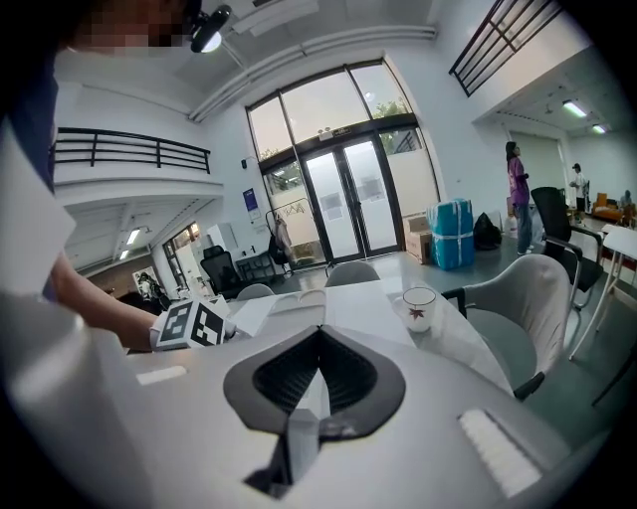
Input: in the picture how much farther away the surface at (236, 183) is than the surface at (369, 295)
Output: The surface at (236, 183) sits deeper in the scene than the surface at (369, 295), by 2.37 m.
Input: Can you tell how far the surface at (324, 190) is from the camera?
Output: The depth of the surface at (324, 190) is 2.85 m.
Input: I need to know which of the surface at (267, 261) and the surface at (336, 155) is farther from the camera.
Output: Of the surface at (267, 261) and the surface at (336, 155), the more distant from the viewpoint is the surface at (267, 261).
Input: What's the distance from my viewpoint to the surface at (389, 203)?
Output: The z-distance from the camera to the surface at (389, 203) is 2.66 m.
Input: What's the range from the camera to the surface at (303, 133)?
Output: The camera sees the surface at (303, 133) at a depth of 2.59 m.
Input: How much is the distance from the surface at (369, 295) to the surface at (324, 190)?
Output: In the real scene, the surface at (369, 295) and the surface at (324, 190) are separated by 2.72 m, point to point.
